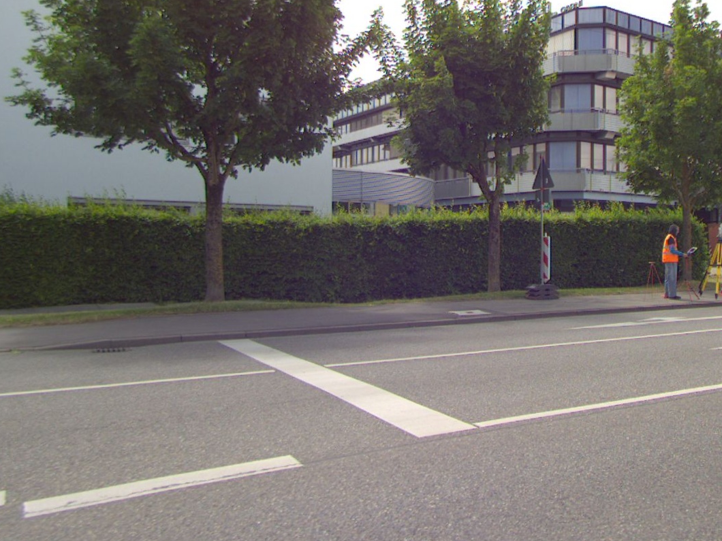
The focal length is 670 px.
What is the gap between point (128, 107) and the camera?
12.8 meters

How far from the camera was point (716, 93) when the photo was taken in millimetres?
18720

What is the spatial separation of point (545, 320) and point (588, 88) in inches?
1318

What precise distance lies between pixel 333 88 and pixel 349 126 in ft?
188

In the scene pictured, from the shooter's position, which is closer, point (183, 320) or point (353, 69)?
point (183, 320)

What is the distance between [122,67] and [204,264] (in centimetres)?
416

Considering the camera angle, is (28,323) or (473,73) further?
(473,73)

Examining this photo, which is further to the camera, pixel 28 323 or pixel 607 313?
pixel 607 313

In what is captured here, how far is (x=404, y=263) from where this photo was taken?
63.1 feet

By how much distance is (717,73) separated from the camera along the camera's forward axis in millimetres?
20040

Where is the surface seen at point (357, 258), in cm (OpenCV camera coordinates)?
(-8, -33, 1882)

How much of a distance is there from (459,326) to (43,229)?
1054 cm

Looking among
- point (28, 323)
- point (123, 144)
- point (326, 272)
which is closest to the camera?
point (28, 323)

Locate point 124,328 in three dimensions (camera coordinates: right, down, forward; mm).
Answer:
(-3552, 818, 10565)

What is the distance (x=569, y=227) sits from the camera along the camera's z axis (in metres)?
20.3

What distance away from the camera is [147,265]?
17.3 metres

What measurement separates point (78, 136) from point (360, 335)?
17170 millimetres

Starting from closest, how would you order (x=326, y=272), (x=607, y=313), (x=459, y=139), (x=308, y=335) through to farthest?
(x=308, y=335) < (x=607, y=313) < (x=459, y=139) < (x=326, y=272)

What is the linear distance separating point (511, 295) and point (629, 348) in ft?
21.1

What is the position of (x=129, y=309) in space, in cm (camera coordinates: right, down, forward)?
(-395, 62, 1201)

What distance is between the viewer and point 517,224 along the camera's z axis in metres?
19.9

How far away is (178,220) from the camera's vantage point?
57.5 ft

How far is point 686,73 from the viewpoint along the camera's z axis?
62.8 feet
